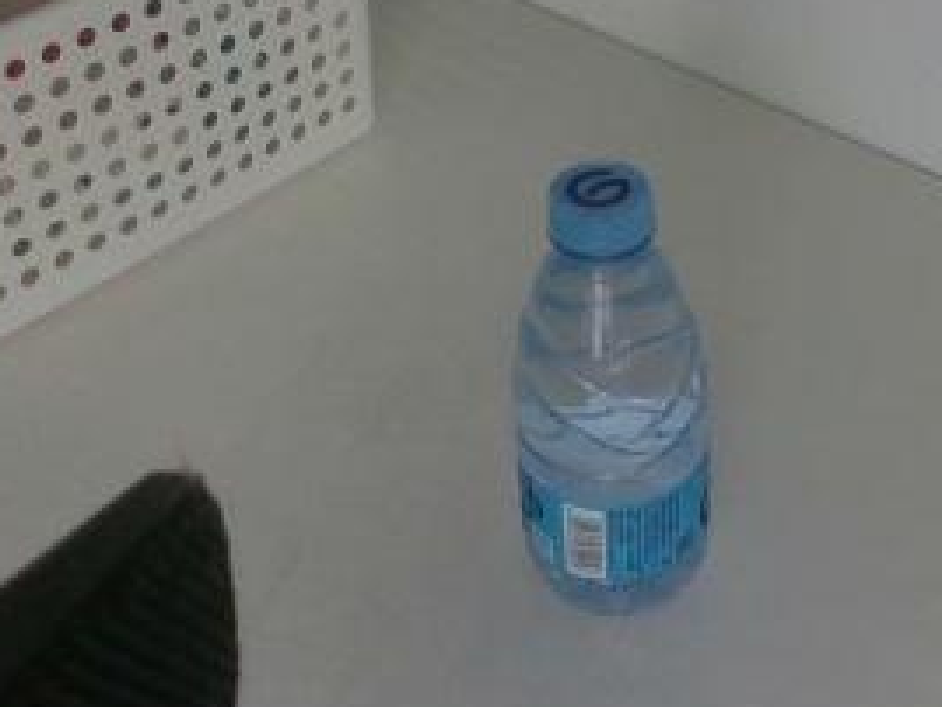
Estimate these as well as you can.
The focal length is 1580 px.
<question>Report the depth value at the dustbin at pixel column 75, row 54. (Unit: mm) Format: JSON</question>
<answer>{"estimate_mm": 609}</answer>
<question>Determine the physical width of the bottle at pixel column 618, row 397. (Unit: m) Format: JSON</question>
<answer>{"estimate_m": 0.060}</answer>
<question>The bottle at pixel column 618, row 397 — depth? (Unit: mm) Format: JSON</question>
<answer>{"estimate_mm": 472}</answer>
